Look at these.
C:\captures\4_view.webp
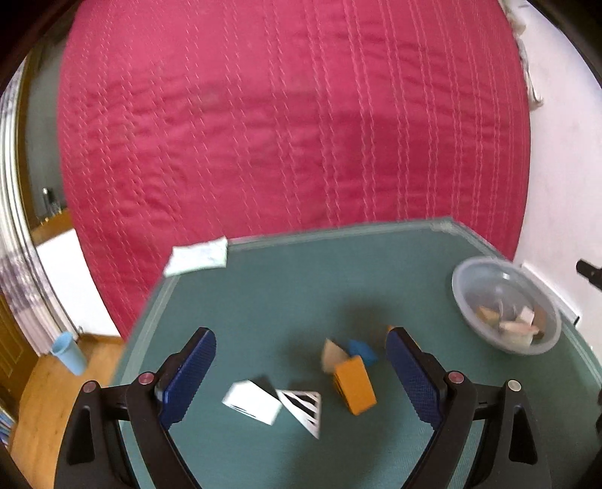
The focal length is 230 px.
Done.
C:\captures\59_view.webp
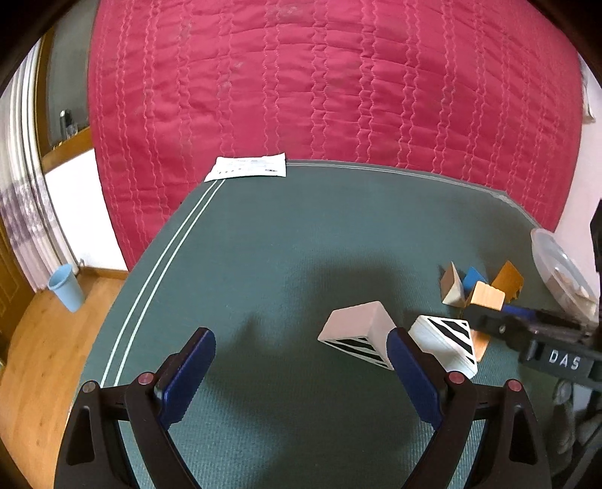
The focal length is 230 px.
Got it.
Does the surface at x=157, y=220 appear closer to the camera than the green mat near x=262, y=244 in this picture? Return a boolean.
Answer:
false
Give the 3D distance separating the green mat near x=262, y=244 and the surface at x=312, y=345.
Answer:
12.3 centimetres
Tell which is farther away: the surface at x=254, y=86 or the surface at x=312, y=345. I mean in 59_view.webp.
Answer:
the surface at x=254, y=86
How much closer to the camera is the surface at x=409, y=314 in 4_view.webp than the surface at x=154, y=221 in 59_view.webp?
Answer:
22.7 centimetres
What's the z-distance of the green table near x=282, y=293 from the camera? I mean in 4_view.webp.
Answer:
37.3 centimetres
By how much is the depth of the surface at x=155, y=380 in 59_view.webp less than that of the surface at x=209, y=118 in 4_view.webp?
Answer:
36.1 centimetres
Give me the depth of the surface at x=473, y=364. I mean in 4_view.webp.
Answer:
21.2 centimetres
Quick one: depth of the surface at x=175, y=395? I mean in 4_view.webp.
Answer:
6.4 centimetres
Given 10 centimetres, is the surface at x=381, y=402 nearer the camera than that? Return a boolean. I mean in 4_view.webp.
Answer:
false
